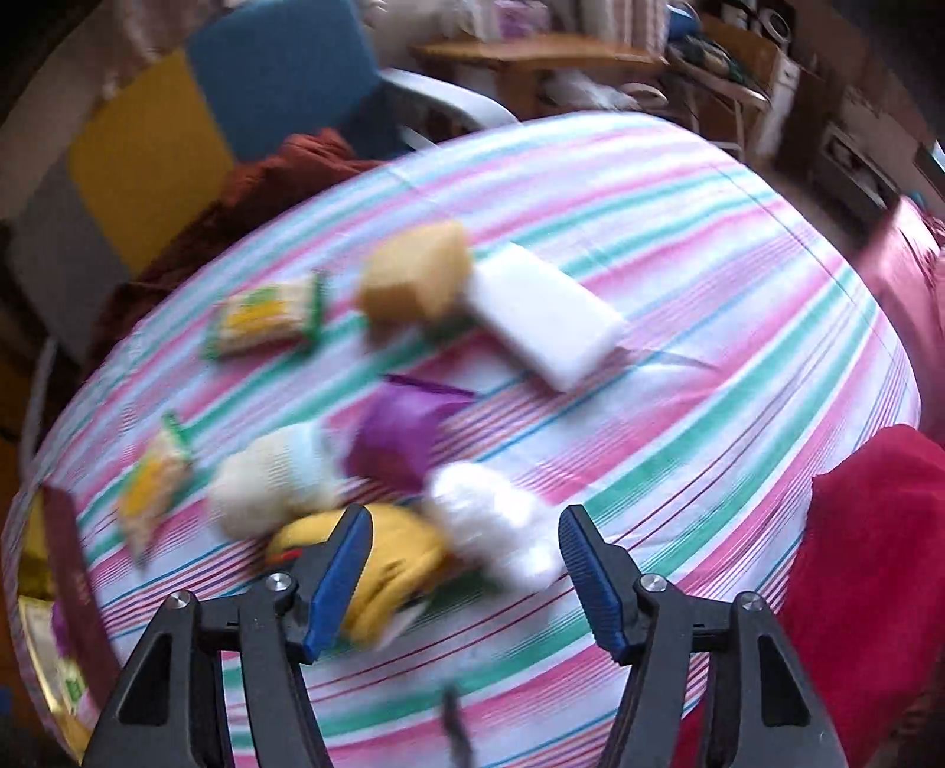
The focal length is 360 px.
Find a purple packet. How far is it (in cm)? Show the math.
Location: (395, 438)
Endpoints: (387, 484), (428, 382)
Apparent size = sqrt((428 - 387)^2 + (484 - 382)^2) = 110 px
Physical size ≈ 5.5 cm
Depth = focal length * physical size / apparent size = 360 * 5.5 / 110 = 18.0 cm
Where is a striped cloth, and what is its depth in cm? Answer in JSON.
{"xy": [762, 364], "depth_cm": 18.0}
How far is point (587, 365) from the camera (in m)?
0.180
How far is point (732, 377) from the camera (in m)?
0.180
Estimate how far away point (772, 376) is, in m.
0.175
